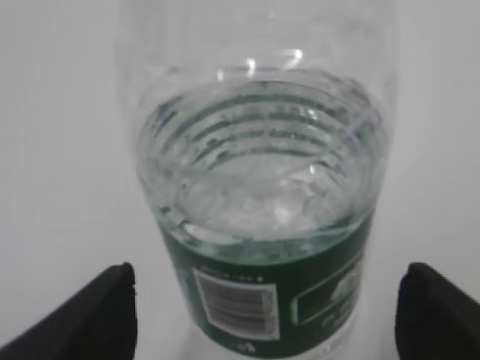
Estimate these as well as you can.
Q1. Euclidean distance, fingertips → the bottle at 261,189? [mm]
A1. 107mm.

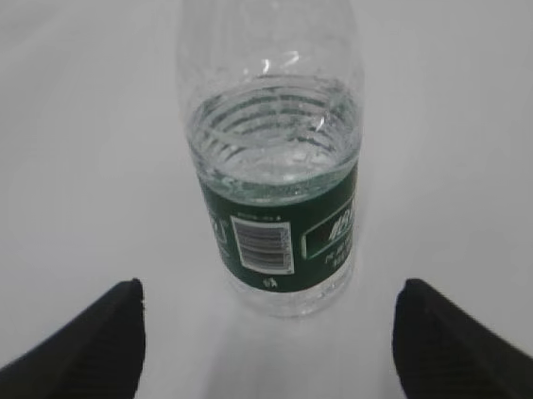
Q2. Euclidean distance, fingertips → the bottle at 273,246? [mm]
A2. 46mm.

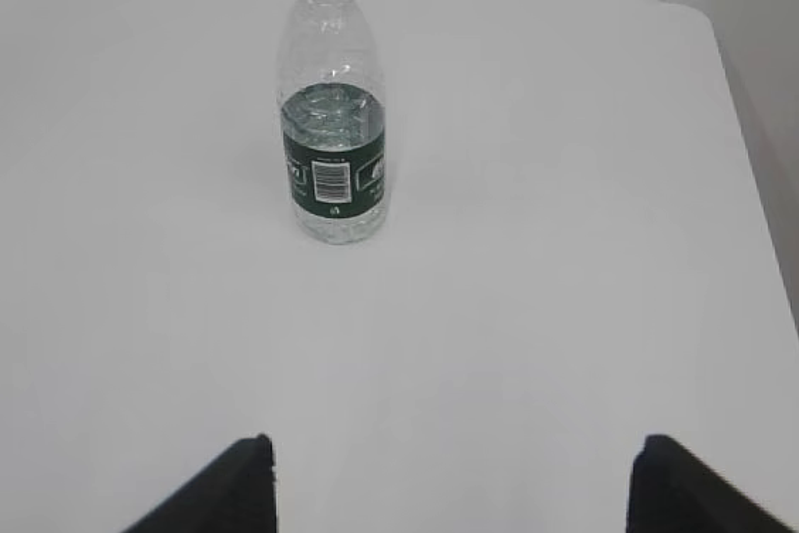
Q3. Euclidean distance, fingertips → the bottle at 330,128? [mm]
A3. 293mm.

